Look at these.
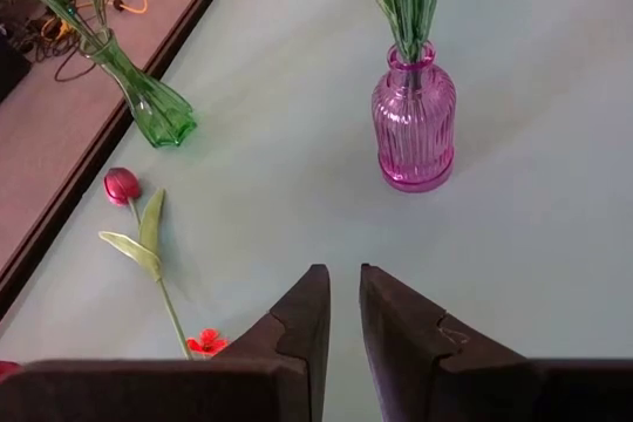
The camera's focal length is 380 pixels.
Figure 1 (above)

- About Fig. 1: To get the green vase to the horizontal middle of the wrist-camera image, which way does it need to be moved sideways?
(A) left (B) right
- (B) right
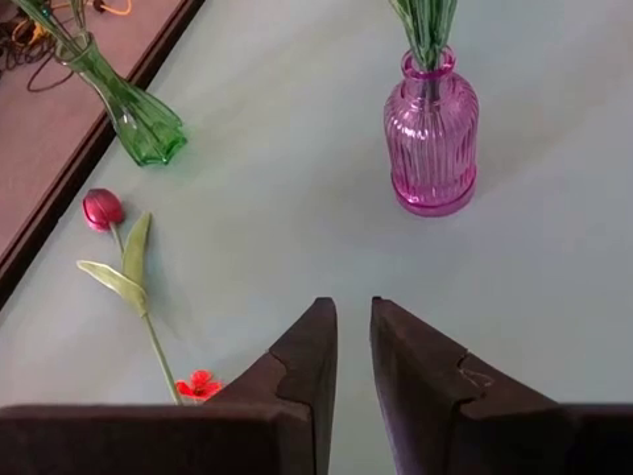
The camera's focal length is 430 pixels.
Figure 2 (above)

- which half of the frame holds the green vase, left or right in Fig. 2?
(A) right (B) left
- (B) left
